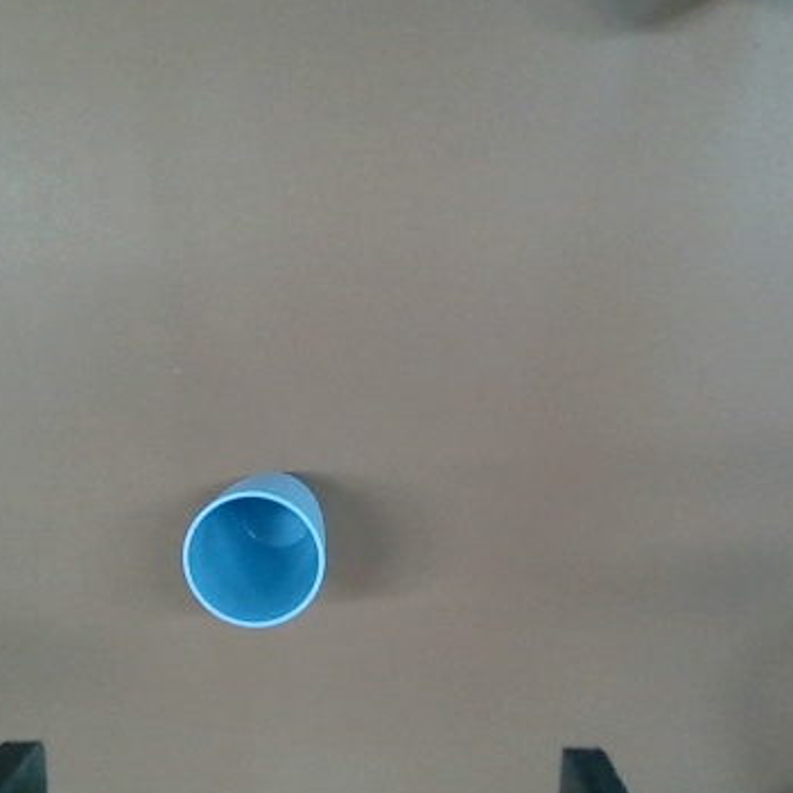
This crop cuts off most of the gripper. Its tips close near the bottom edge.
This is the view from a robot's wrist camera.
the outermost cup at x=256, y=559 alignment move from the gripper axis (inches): left by 2.3 / down by 2.3
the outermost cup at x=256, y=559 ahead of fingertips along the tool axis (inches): 15.9
